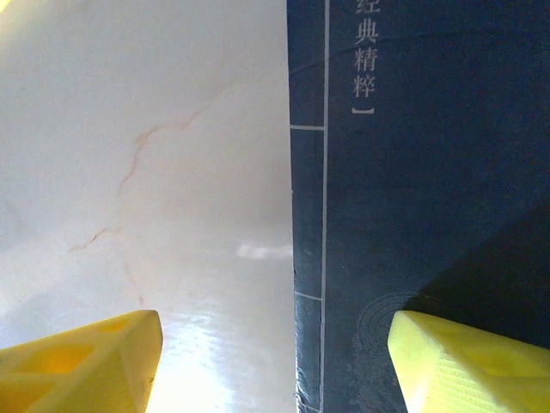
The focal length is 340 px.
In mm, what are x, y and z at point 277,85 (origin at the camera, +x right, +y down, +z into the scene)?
(1, -31, 86)

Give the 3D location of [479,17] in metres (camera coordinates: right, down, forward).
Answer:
(0.038, -0.035, 0.062)

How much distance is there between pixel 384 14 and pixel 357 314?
7.4cm

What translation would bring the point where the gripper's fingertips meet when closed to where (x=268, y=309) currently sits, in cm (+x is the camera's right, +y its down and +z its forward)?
(-0.3, 0.3, 2.6)

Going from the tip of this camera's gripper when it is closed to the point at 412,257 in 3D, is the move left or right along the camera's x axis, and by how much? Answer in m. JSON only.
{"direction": "right", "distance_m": 0.032}

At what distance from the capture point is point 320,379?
0.109 metres

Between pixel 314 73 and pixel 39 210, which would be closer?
pixel 314 73

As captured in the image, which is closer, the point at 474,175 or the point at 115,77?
the point at 474,175

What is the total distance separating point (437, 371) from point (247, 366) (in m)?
0.088

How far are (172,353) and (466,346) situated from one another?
0.131 meters

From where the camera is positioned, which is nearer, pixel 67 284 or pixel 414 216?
pixel 414 216

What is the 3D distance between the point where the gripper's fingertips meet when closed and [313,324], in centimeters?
1.4

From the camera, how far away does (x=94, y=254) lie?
0.155 m

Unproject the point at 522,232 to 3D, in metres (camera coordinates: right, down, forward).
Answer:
(0.053, 0.006, 0.070)

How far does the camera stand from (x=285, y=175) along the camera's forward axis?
0.314 ft

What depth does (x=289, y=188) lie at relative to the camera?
97 mm

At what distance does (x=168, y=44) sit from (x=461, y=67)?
75mm

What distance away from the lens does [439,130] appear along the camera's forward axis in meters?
0.070

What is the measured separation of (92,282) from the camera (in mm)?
165

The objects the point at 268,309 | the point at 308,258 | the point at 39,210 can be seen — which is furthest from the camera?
the point at 39,210

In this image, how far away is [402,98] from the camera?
0.232 feet

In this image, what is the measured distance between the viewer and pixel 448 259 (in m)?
0.079

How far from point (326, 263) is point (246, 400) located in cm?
9.3

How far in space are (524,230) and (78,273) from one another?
18.1 centimetres

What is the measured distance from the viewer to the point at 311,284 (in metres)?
0.098

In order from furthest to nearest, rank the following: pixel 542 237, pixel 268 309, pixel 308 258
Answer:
pixel 268 309 > pixel 308 258 > pixel 542 237

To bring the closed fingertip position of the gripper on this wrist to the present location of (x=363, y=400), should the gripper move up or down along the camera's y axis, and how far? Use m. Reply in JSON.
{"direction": "down", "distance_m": 0.027}
